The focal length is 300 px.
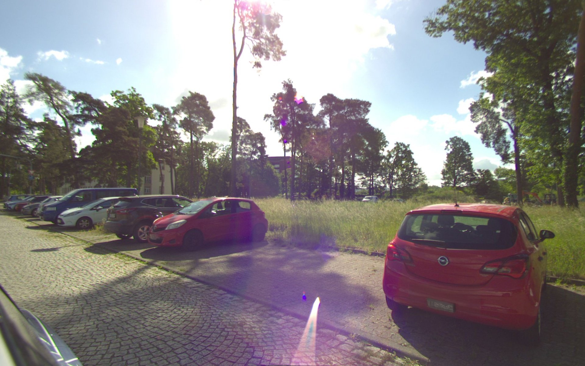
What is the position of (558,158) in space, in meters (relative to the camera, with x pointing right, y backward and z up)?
(20.59, -23.18, 1.76)

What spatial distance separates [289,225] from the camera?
39.0ft

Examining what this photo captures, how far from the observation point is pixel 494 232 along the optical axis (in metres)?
3.58

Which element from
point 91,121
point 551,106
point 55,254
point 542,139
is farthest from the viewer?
point 91,121

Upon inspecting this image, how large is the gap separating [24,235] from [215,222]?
1014cm

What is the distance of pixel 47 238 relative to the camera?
1242cm

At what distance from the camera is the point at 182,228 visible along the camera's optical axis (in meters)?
8.40

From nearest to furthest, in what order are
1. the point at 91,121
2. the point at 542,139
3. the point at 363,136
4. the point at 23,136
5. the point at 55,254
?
the point at 55,254, the point at 542,139, the point at 91,121, the point at 363,136, the point at 23,136

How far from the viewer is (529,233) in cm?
405

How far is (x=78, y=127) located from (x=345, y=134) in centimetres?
3811

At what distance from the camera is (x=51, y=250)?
357 inches

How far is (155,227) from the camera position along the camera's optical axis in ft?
28.6

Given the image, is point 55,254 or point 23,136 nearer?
point 55,254

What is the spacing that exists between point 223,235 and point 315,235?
3001mm

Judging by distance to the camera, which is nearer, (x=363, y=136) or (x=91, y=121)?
(x=91, y=121)

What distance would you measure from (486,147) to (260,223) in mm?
41719

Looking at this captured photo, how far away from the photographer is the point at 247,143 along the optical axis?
255 ft

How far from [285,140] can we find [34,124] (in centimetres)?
5511

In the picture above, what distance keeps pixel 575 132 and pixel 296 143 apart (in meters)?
38.8

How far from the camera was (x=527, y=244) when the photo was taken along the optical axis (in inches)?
156

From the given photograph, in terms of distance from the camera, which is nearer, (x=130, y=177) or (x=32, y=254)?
(x=32, y=254)

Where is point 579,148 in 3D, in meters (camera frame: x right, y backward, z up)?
(18.11, -18.91, 2.00)

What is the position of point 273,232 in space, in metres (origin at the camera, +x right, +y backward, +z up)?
(-0.58, -11.83, -1.91)
